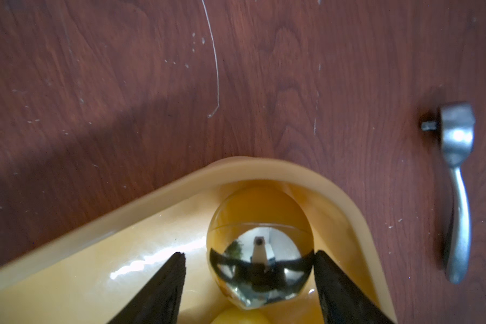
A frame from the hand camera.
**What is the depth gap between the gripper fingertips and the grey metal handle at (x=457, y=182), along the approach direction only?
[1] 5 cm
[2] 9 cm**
[1] 5 cm

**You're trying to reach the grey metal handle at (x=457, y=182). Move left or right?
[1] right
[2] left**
[1] right

